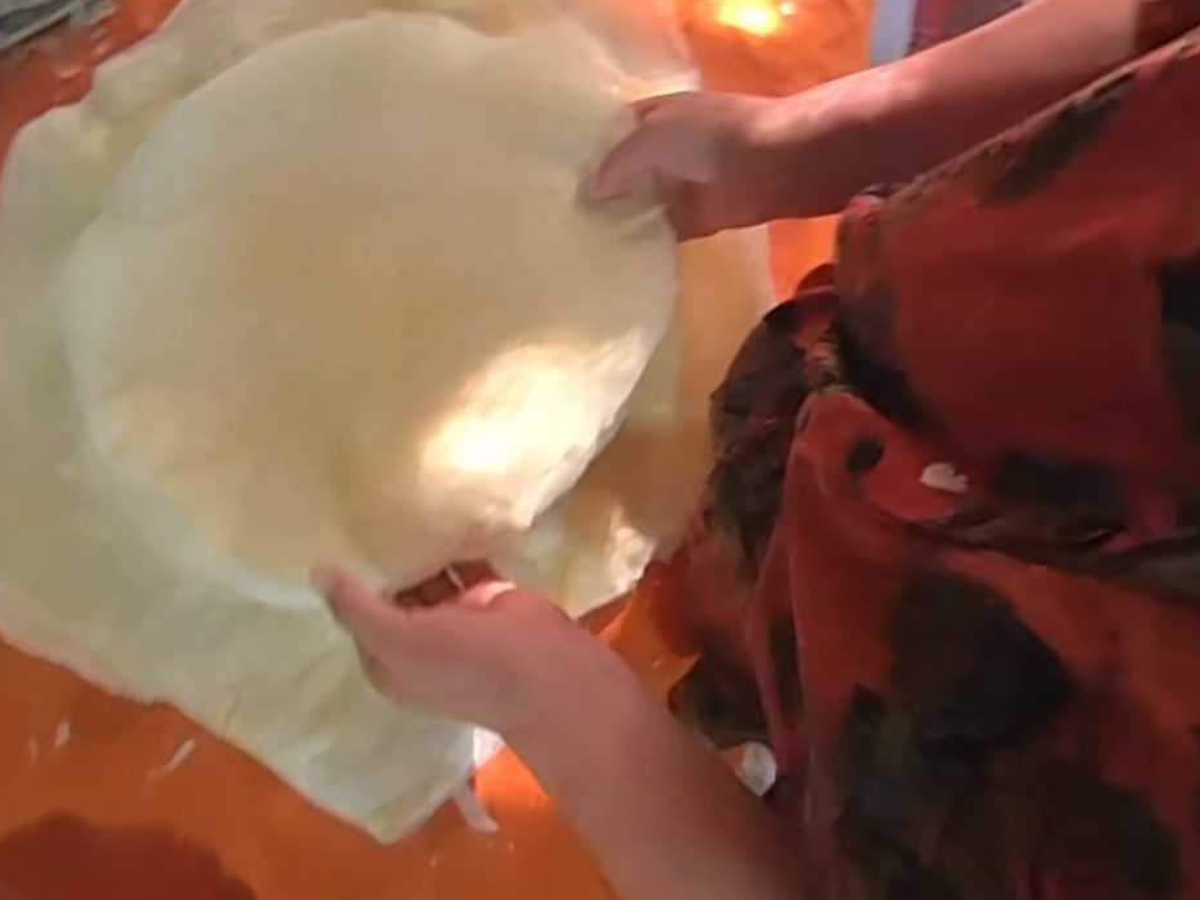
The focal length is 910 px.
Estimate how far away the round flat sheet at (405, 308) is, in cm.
53.1
